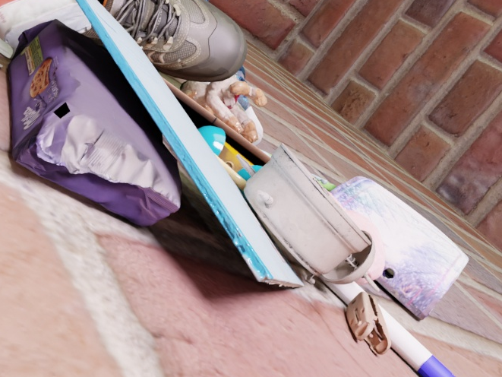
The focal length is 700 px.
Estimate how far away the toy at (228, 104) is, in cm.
81.5
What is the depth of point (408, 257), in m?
0.73
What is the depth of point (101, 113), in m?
0.44
